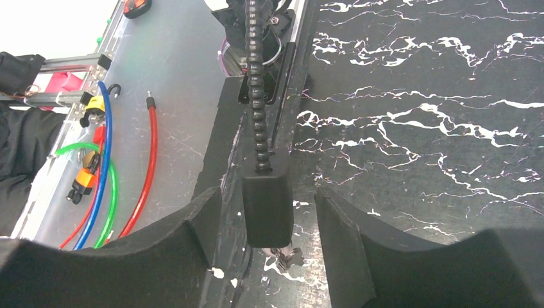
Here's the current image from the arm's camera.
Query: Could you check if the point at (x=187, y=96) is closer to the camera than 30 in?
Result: yep
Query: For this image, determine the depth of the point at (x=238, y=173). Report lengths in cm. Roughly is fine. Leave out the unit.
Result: 45
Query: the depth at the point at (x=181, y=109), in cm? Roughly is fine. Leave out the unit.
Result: 55
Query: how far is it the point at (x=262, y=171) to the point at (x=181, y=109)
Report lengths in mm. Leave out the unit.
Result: 490
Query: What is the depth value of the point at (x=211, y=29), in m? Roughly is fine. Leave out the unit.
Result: 0.60
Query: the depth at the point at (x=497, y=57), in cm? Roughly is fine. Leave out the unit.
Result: 36
